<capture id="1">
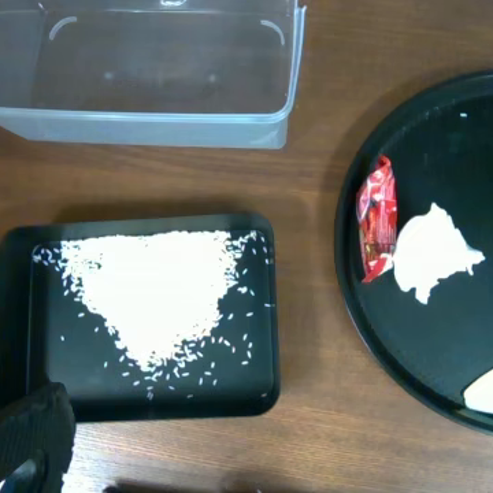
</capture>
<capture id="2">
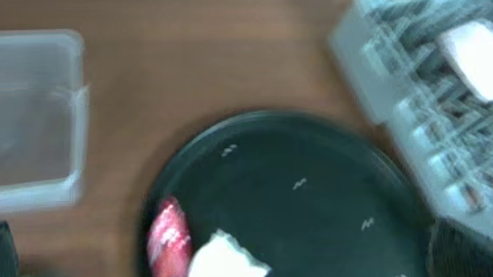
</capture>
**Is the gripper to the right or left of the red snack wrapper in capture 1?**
left

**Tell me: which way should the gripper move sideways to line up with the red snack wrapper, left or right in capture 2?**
left

